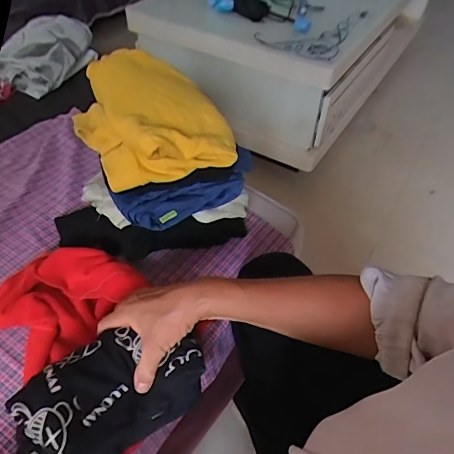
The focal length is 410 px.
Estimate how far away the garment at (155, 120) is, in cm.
56.3
